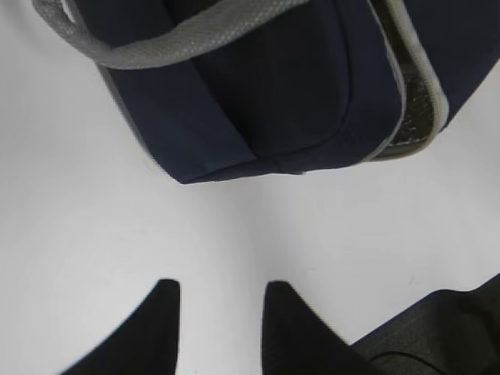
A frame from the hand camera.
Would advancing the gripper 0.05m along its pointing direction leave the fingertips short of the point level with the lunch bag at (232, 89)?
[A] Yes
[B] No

A

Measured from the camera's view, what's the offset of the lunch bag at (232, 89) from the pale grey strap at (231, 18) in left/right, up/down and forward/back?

Right 0.002m, down 0.014m, forward 0.043m

